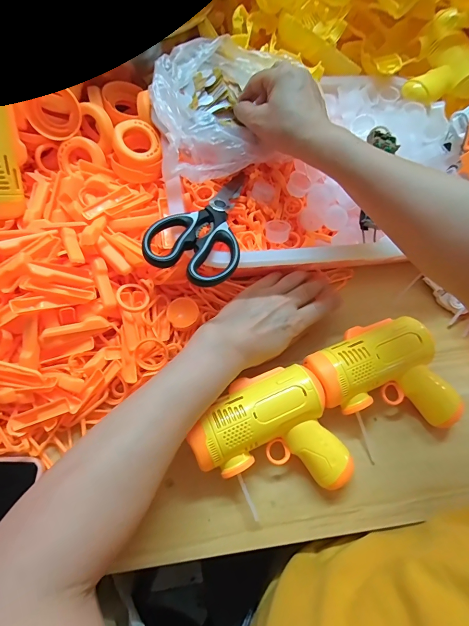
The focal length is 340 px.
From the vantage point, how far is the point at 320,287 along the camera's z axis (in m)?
0.386

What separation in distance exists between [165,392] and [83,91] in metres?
0.374

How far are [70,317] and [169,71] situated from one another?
0.930 ft

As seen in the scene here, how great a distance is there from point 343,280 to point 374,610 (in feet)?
1.078

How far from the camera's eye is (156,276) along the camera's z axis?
1.255ft

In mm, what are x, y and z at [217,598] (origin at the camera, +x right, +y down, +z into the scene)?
(-23, 382, 452)

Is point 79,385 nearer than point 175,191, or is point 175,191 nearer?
point 79,385

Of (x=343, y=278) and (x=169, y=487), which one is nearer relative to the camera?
(x=169, y=487)

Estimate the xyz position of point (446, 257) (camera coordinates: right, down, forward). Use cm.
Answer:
(15.6, -4.1, 24.9)

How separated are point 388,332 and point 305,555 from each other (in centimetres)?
23.5

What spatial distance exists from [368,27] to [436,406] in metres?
0.543

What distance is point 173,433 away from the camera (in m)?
0.259

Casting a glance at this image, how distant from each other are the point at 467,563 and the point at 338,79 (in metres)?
0.551

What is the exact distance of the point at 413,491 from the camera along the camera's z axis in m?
0.346

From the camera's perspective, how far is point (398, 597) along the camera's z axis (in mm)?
213

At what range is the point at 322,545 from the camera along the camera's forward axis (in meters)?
0.341

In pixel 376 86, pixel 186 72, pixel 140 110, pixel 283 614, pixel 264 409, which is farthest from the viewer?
pixel 376 86

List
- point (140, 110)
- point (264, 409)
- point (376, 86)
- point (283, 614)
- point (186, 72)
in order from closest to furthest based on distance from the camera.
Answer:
point (283, 614)
point (264, 409)
point (186, 72)
point (140, 110)
point (376, 86)

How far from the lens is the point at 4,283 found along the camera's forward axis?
0.330m

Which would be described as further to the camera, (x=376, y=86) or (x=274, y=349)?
(x=376, y=86)

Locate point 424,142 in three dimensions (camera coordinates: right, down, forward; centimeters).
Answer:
(23.4, -21.1, 41.8)

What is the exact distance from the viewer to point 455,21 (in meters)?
0.437

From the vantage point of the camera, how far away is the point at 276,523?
32.3 centimetres
